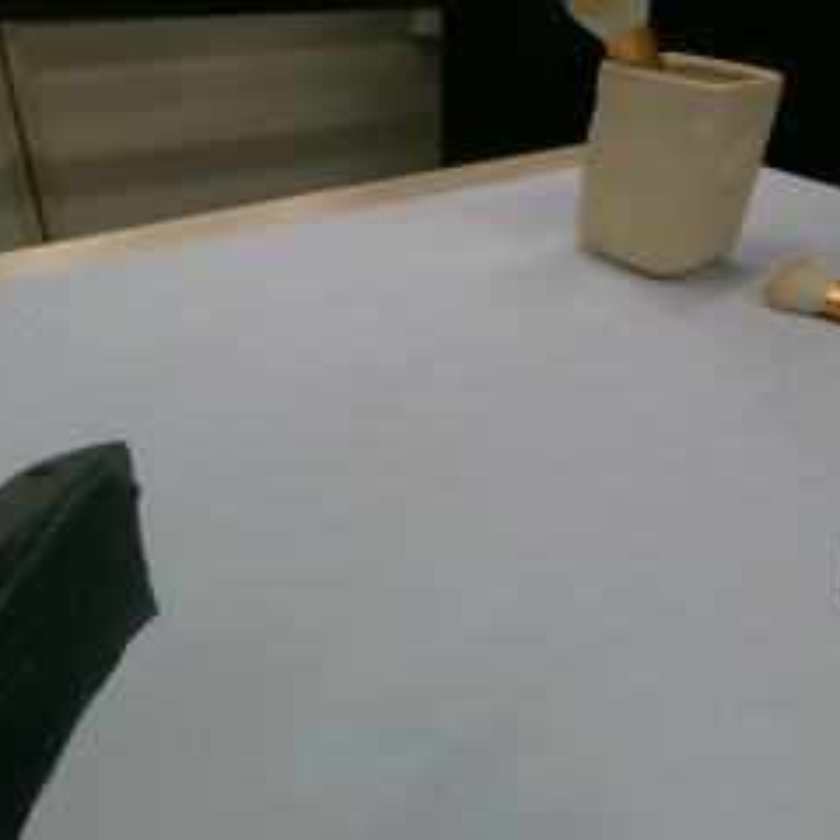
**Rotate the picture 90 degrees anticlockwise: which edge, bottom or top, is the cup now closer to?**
top

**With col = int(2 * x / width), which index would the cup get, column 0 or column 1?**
column 1

